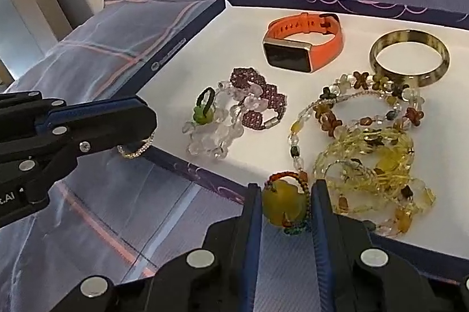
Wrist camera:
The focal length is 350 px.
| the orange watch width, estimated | 63 millimetres. |
